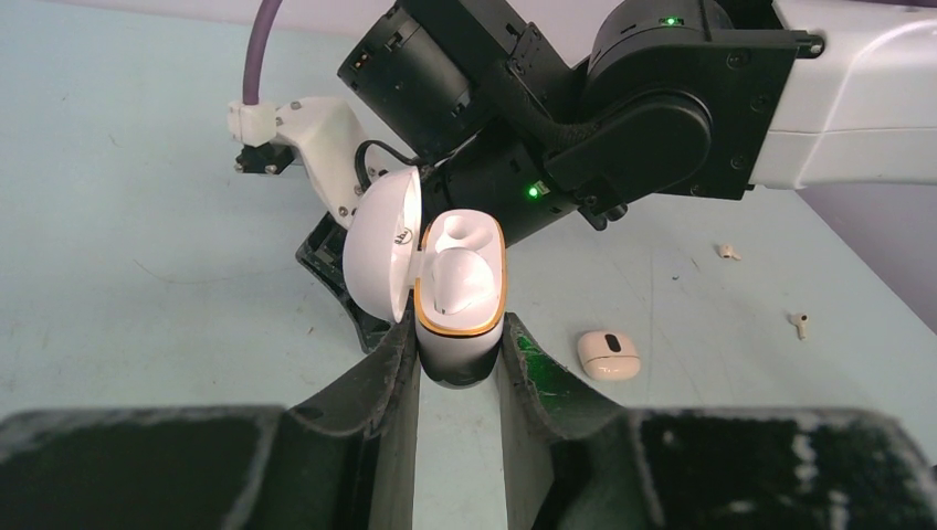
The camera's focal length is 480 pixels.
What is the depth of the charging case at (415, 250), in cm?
12.0
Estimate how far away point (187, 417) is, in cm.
3.4
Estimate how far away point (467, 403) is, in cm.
36.3
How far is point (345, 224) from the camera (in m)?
0.257
